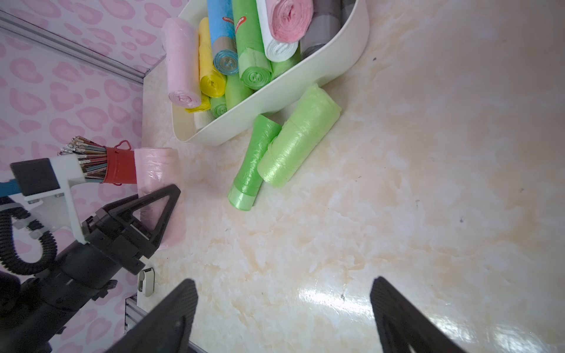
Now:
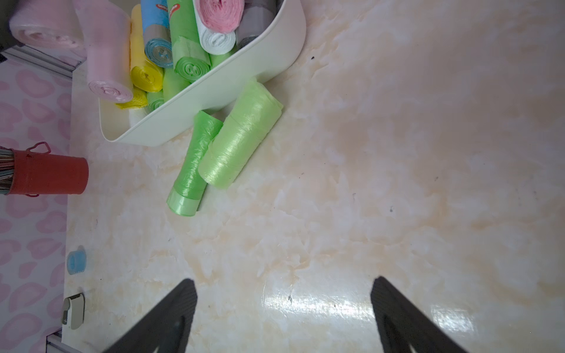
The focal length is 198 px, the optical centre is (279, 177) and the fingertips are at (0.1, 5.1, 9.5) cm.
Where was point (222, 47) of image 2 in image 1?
[283, 54]
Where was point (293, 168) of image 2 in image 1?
[350, 171]
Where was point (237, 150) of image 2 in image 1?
[295, 152]
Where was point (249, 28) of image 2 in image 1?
[314, 37]
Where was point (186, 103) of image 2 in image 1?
[248, 108]
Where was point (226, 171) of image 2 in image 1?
[283, 171]
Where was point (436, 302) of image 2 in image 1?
[515, 324]
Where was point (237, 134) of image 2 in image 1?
[295, 137]
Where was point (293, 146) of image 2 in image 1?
[350, 149]
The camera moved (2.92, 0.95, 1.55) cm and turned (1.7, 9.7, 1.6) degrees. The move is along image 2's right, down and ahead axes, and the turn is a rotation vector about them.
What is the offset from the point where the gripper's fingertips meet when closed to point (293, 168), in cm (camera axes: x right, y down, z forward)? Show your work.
Same point in image 1: (350, 171)
Lens distortion: small
With the camera's turn undone = (350, 171) rotated by (-1.7, -9.7, -1.6) degrees = (314, 176)
Shift in x = 314 - 293 = 21 px
Pixels from centre = 314 - 279 = 35 px
Depth = (focal length · move right - pixels from centre · move ahead) / shift = (198 · 2.92 - 35 · 1.55) / 21 = (578.16 - 54.25) / 21 = 523.91 / 21 = 24.9 cm
Right of the camera ≈ 1.8 cm
Down from the camera ≈ -0.9 cm
Offset = (right, down, depth) - fingertips = (1.8, -0.9, 24.9) - (0.1, 5.1, 9.5) = (1.7, -6.0, 15.4) cm
Between the fingers? no
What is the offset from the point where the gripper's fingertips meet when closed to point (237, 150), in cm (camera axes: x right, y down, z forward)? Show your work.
Same point in image 1: (295, 152)
Lens distortion: small
With the camera's turn undone = (295, 152) rotated by (-1.7, -9.7, -1.6) degrees = (261, 158)
Shift in x = 261 - 237 = 24 px
Pixels from centre = 261 - 279 = -18 px
Depth = (focal length · move right - pixels from centre · move ahead) / shift = (198 · 2.92 - (-18) · 1.55) / 24 = (578.16 - (-27.9)) / 24 = 606.06 / 24 = 25.3 cm
Right of the camera ≈ -5.3 cm
Down from the camera ≈ -3.1 cm
Offset = (right, down, depth) - fingertips = (-5.3, -3.1, 25.3) - (0.1, 5.1, 9.5) = (-5.4, -8.2, 15.8) cm
Between the fingers? no
